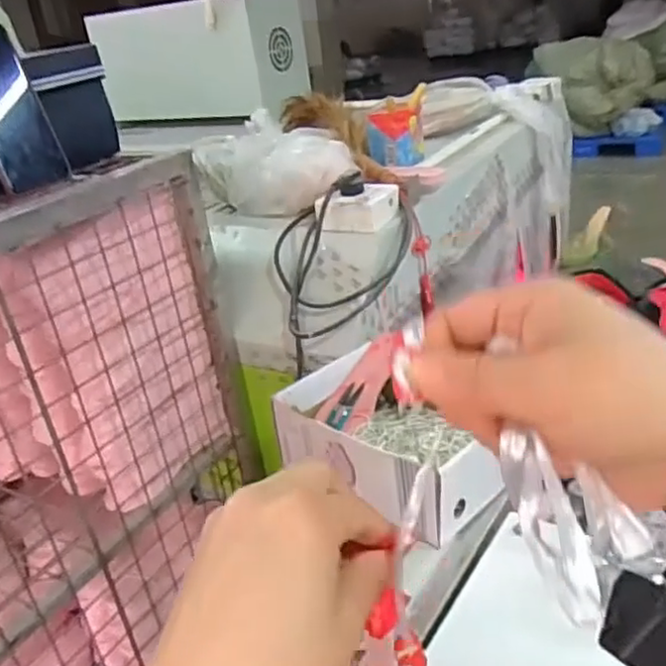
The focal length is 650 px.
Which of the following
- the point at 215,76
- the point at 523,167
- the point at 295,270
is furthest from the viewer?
the point at 215,76

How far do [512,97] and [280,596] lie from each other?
1380mm

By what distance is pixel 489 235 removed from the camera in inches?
49.31

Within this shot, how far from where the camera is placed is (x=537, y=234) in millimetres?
1574

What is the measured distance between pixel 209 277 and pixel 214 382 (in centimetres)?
15.5

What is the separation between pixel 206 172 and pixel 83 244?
344 millimetres

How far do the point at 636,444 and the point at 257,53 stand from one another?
69.42 inches

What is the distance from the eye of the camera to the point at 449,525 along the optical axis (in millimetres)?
600

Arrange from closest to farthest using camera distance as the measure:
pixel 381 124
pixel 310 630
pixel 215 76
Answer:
1. pixel 310 630
2. pixel 381 124
3. pixel 215 76

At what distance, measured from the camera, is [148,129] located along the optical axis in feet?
6.463

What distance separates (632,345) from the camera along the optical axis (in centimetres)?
20.6

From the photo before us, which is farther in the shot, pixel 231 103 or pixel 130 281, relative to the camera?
pixel 231 103

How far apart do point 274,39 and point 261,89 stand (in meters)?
0.141

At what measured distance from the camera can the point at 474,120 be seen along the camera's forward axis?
1.409 meters

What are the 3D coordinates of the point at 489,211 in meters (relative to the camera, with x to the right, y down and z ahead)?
(0.291, -0.226, 1.219)

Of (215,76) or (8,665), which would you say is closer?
(8,665)

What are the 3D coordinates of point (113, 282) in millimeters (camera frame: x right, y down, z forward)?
(-243, -55, 724)

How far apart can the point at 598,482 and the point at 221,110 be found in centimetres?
183.2

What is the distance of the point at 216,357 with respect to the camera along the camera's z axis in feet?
2.918

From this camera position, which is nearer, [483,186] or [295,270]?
[295,270]

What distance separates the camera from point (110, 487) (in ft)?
2.494

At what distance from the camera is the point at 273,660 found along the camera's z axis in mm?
214

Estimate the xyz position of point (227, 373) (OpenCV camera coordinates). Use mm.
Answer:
(-147, 56, 909)
